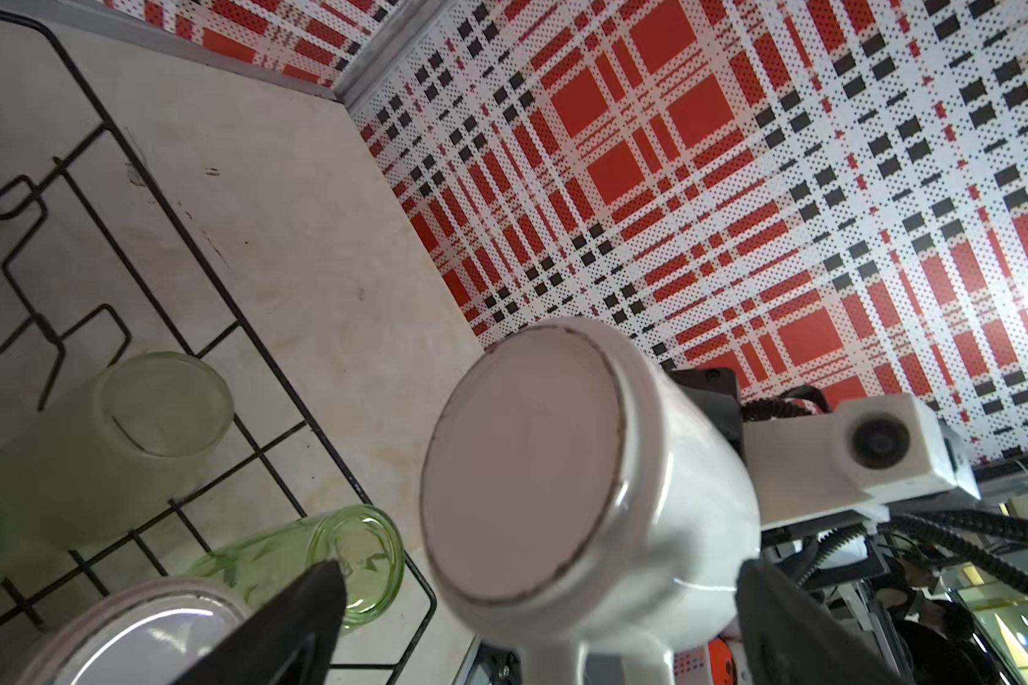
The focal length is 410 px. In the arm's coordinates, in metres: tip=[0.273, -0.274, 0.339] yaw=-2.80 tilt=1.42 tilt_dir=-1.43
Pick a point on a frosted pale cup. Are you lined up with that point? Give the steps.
Frosted pale cup: at (131, 443)
Where the gripper would land if lowered vertically: (480, 606)
Error right in the picture: about -0.070 m
Error up in the picture: about 0.083 m
Picture right, in the arm's axes = (cos(yaw), sin(yaw)) = (cos(-2.80), sin(-2.80)) = (-0.942, -0.335)
Picture up, in the arm's axes = (-sin(yaw), cos(yaw)) = (0.335, -0.942)
Move = error right * picture right + error up * picture up = -0.070 * (-0.942, -0.335) + 0.083 * (0.335, -0.942) = (0.094, -0.055) m
Target = tip + move = (0.273, -0.274) + (0.094, -0.055) = (0.367, -0.329) m
Length of the move = sqrt(0.094^2 + (-0.055)^2) = 0.109 m
Lined up (within 0.02 m)? 0.109 >= 0.02, so no
